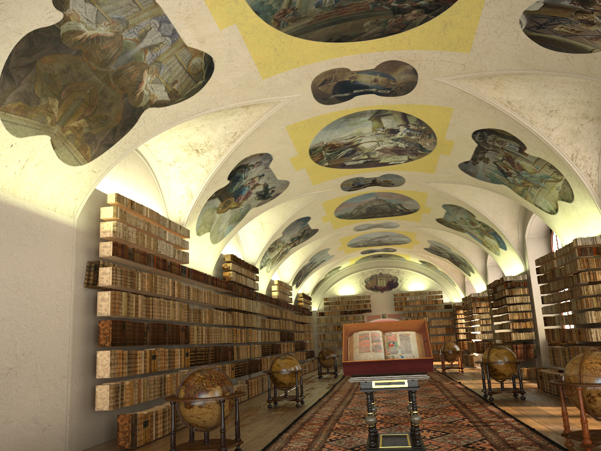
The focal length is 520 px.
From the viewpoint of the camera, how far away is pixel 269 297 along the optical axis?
2317 centimetres

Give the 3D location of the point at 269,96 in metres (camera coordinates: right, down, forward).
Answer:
(-0.71, -3.14, 11.70)

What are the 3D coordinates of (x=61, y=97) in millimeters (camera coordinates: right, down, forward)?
(-3732, -2164, 8120)

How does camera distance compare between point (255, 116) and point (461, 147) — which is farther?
point (461, 147)

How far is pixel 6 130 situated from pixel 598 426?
1095cm

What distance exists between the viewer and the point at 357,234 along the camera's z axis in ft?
94.0

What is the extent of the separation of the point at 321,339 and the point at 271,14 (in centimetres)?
3053

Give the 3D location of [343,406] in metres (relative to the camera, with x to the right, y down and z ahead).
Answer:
(1.12, 4.47, 13.64)

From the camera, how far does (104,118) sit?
918 cm

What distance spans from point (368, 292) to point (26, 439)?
31.7 m

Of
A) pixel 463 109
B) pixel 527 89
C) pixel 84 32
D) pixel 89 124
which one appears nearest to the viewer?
pixel 84 32

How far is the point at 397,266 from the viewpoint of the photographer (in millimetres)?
38341

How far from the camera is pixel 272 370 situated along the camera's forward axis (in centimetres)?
1452

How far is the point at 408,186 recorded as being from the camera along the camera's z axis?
19968 millimetres

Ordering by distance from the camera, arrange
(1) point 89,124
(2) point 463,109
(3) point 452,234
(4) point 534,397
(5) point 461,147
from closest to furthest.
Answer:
(1) point 89,124 → (2) point 463,109 → (4) point 534,397 → (5) point 461,147 → (3) point 452,234

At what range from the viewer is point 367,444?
25.1ft

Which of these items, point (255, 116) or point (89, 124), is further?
point (255, 116)

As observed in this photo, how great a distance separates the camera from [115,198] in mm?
10181

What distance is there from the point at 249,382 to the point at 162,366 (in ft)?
19.5

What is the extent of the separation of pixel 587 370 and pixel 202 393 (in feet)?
18.1

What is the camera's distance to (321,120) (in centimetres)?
1367

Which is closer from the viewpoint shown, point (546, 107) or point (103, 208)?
point (103, 208)

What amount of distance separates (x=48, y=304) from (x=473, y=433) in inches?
300
